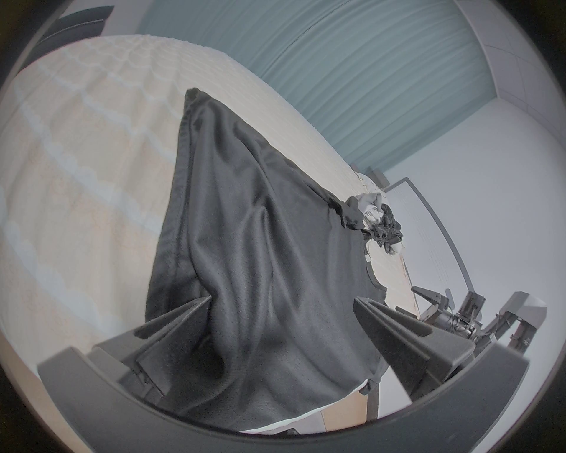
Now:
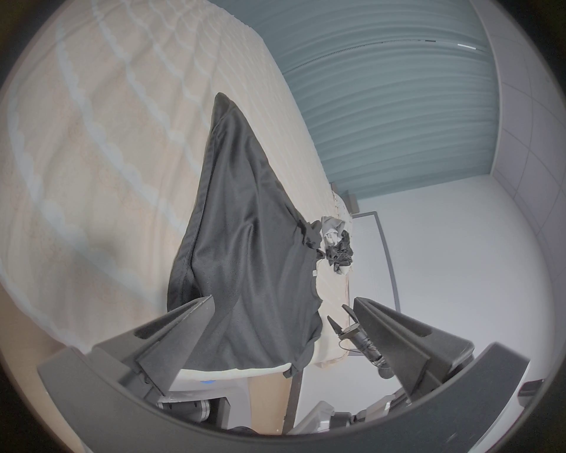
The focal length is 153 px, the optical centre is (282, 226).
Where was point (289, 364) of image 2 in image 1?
[366, 380]
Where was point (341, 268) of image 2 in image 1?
[393, 247]
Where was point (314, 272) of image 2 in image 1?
[367, 257]
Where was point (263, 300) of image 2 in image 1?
[310, 310]
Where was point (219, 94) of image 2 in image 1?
[189, 90]
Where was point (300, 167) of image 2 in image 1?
[310, 150]
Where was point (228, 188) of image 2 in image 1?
[218, 169]
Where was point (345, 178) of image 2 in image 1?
[363, 155]
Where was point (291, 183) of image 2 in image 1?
[305, 163]
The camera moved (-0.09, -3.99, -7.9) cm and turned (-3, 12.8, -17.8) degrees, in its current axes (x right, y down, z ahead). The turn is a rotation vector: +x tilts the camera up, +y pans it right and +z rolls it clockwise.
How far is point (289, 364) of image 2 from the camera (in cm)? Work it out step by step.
Same point in image 1: (366, 380)
Lens distortion: too large to triangulate
Estimated depth ≈ 27.8 cm
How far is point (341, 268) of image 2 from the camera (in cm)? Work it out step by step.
Same point in image 1: (393, 247)
Lens distortion: too large to triangulate
Estimated depth ≈ 95.2 cm
